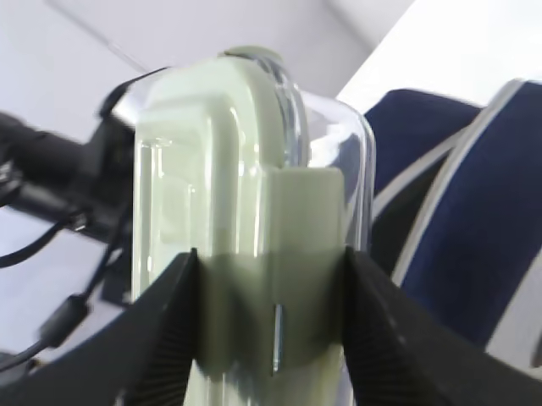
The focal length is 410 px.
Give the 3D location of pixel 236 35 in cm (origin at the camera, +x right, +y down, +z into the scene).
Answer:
(-8.9, -37.4, 103.0)

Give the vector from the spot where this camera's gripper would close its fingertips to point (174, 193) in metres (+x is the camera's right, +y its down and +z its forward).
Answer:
(-0.028, -0.024, 0.003)

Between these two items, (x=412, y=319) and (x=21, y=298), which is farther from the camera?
(x=21, y=298)

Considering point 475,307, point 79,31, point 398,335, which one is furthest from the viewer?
point 79,31

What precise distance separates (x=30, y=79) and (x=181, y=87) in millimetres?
938

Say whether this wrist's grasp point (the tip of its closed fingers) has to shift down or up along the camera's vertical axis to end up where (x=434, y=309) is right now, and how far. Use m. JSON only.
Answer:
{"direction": "down", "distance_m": 0.038}

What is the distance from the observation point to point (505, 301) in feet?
0.697

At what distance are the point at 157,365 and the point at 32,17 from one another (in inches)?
39.08

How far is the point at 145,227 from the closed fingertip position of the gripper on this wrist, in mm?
48

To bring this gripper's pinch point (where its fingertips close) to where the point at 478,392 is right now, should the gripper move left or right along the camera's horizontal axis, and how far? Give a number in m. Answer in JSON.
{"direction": "right", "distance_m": 0.029}

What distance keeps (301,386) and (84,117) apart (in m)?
0.990

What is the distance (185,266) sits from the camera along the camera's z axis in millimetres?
102

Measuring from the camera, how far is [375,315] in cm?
8.4

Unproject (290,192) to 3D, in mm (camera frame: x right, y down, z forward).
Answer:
(4, 1, 95)

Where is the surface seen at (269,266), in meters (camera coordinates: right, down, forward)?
(-0.001, 0.018, 0.093)

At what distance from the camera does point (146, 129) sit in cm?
13.6

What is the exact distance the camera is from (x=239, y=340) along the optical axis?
9.9 centimetres

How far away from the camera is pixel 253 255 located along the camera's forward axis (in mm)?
95

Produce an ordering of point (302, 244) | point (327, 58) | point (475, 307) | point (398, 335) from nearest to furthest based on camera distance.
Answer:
point (398, 335) → point (302, 244) → point (475, 307) → point (327, 58)

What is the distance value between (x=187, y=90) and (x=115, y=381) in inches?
3.29

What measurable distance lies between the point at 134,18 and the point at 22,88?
28.3 centimetres

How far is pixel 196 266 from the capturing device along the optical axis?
4.16 inches

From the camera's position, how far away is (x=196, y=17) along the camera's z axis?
38.36 inches

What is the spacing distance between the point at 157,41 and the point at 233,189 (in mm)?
950

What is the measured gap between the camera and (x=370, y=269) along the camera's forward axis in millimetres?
101

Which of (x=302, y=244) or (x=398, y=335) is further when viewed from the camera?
(x=302, y=244)
